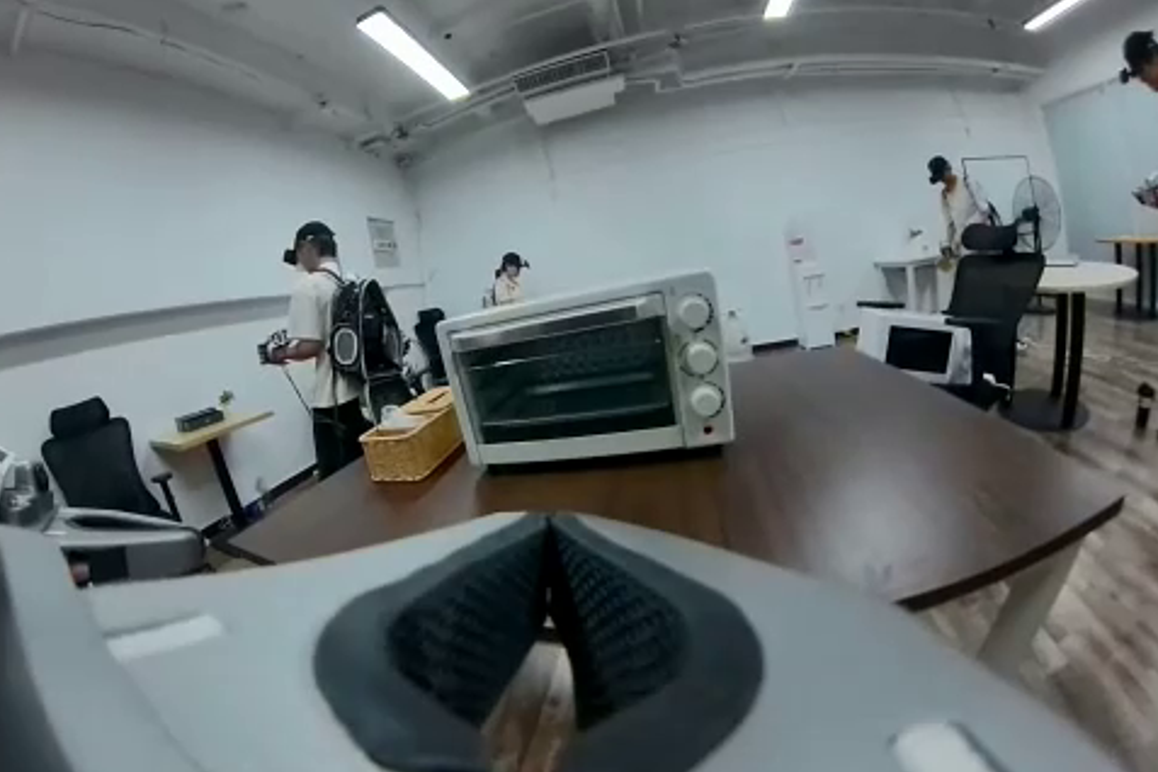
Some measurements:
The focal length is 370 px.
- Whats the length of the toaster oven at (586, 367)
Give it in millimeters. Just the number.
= 414
